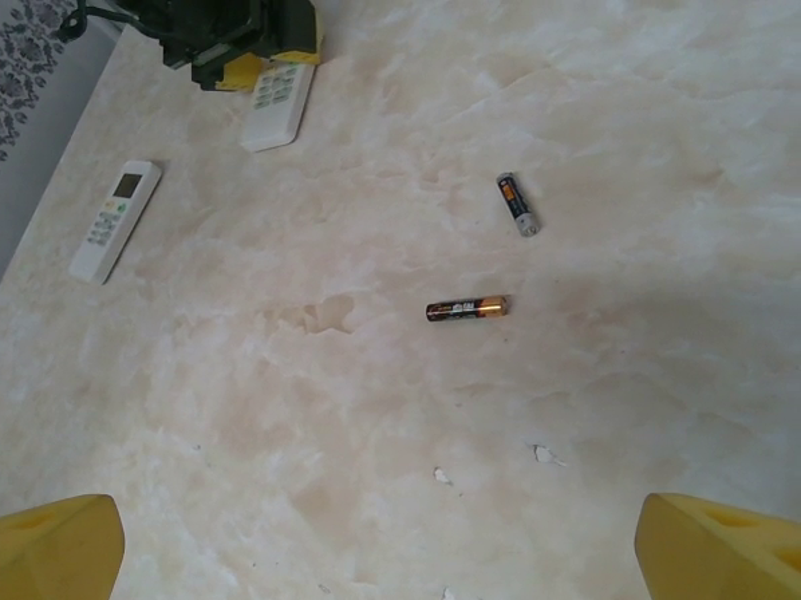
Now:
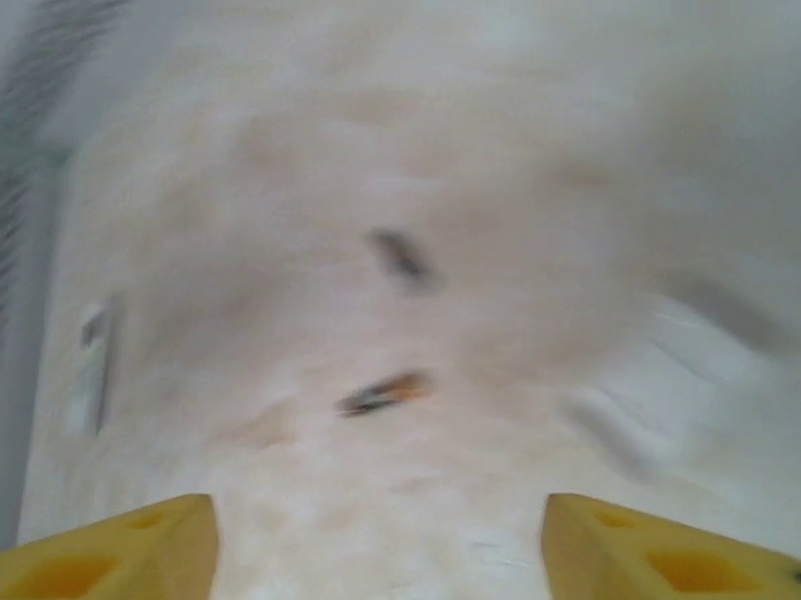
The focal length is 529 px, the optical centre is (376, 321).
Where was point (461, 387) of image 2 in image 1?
[546, 318]
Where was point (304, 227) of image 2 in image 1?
[414, 151]
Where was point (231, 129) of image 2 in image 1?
[350, 44]
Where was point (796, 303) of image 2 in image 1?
out of view
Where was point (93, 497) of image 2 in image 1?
[82, 343]
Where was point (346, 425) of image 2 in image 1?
[415, 327]
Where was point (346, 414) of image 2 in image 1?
[417, 318]
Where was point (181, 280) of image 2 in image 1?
[252, 165]
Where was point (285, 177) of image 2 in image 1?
[404, 103]
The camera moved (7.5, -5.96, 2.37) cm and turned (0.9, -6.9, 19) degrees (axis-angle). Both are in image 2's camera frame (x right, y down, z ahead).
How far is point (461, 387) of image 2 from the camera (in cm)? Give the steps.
In image 1: (546, 318)
Lens distortion: small
With the camera's turn undone = (546, 318) rotated by (-0.9, 6.9, -19) degrees = (609, 258)
Disparity in x = 609 - 461 = 148 px
Pixels from centre = 609 - 376 = 233 px
Depth = (focal length * move right - pixels from centre * move ahead) / disparity = (529 * 7.5 - 233 * 2.37) / 148 = (3967.5 - 552.21) / 148 = 3415.29 / 148 = 23.1 cm
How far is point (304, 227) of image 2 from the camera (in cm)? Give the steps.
In image 1: (414, 151)
Lens distortion: small
With the camera's turn undone = (414, 151) rotated by (-0.9, 6.9, -19) degrees = (421, 145)
Disparity in x = 421 - 304 = 117 px
Pixels from centre = 421 - 376 = 45 px
Depth = (focal length * move right - pixels from centre * move ahead) / disparity = (529 * 7.5 - 45 * 2.37) / 117 = (3967.5 - 106.65) / 117 = 3860.85 / 117 = 33.0 cm
